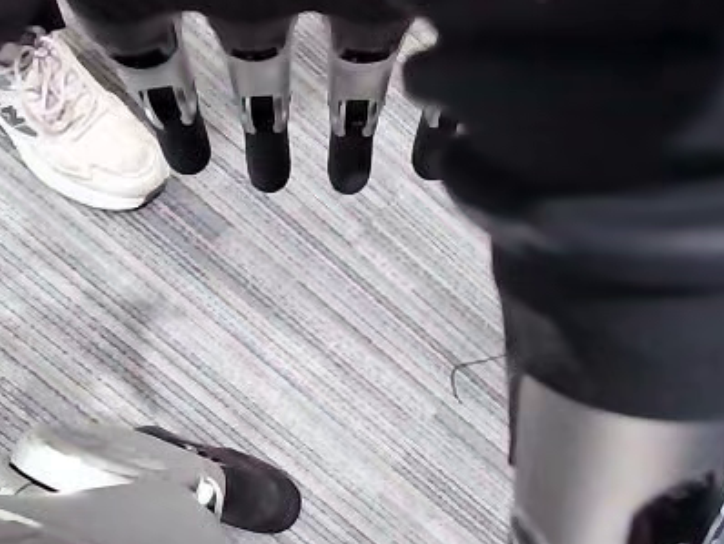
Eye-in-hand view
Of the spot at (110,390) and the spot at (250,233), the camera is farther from the spot at (250,233).
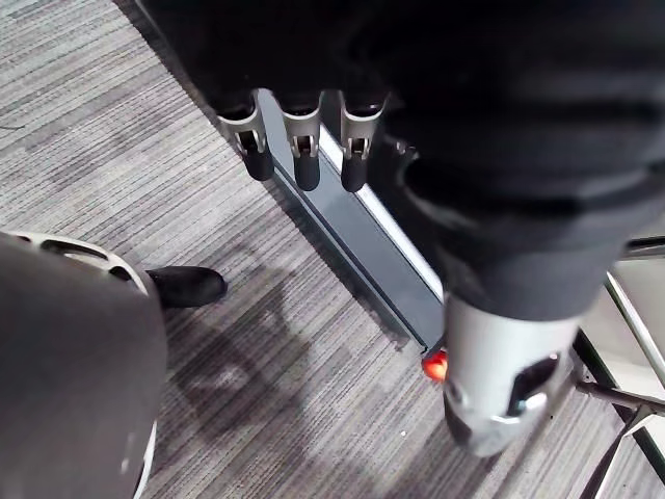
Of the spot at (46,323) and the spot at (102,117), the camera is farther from the spot at (102,117).
